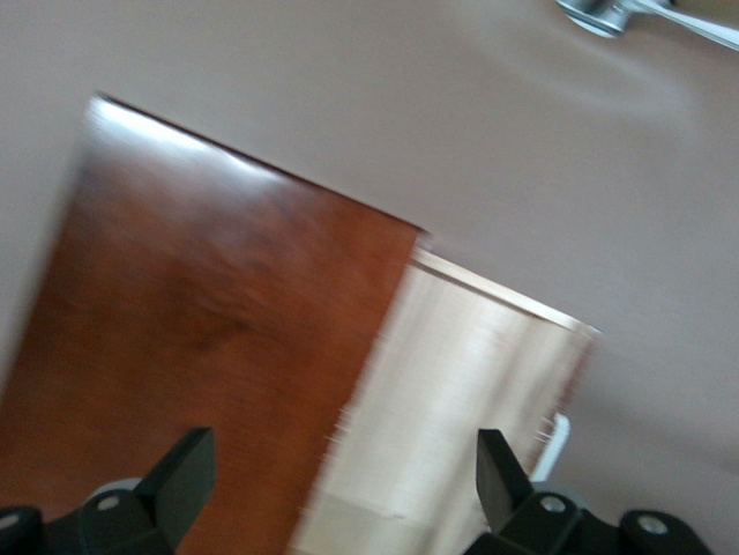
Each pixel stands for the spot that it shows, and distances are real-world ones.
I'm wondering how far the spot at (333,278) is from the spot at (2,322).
19.6 in.
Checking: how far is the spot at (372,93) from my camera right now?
20.5 in.
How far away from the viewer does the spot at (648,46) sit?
20.2 in.
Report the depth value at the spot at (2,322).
21.9 in.
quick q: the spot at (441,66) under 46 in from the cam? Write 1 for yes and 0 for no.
1
